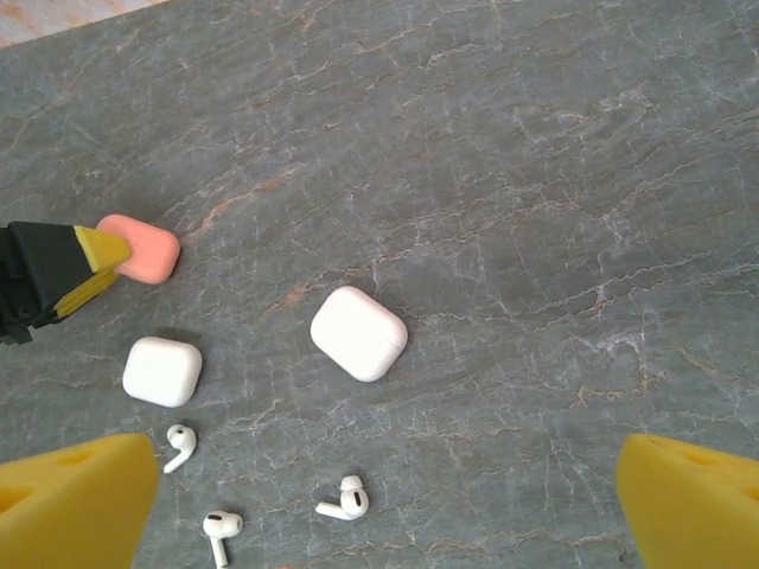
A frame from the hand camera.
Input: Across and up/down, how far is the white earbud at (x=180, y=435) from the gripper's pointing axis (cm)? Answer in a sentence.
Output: Move the gripper 13.5 cm to the left and 15.3 cm down.
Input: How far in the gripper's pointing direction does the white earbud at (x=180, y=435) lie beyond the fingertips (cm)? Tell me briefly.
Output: Around 16.1 cm forward.
